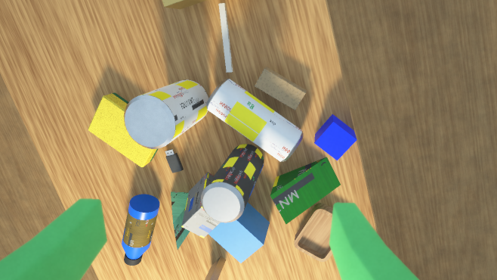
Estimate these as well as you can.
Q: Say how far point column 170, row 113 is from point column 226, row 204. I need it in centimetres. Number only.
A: 12
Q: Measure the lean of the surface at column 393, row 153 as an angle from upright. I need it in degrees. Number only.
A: 90
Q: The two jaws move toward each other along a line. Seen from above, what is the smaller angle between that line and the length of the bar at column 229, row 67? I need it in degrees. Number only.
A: 84
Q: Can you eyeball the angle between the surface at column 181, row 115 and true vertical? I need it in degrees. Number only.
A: 0
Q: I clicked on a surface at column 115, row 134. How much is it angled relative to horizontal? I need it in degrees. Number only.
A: 0
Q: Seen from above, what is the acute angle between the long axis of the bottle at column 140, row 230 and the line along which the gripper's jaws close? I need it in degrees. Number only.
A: 74
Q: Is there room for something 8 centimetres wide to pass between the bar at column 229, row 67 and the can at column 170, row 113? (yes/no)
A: No
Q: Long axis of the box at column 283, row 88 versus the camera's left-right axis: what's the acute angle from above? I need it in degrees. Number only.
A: 28
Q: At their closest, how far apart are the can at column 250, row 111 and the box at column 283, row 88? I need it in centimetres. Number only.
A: 1
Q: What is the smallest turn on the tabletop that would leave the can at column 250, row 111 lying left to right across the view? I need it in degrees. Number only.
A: 33
